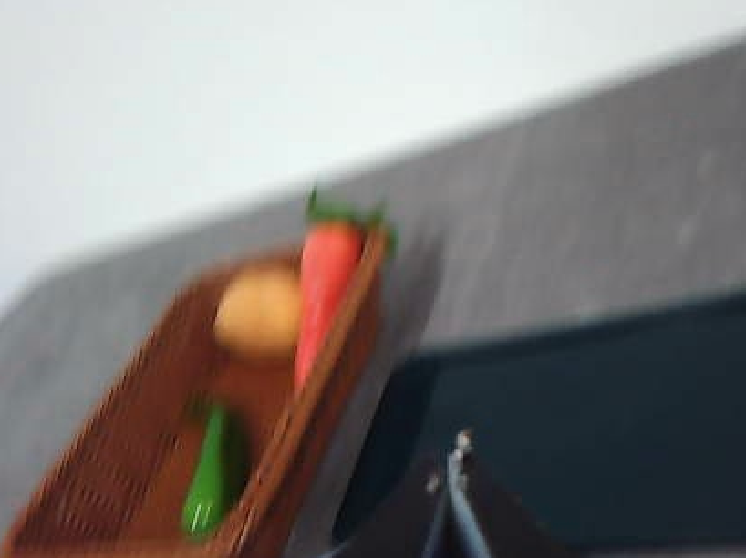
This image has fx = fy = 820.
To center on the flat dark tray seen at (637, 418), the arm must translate right.
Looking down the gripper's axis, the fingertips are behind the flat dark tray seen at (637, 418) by 27.0 cm.
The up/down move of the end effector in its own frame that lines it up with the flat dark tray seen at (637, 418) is 13.1 cm down.
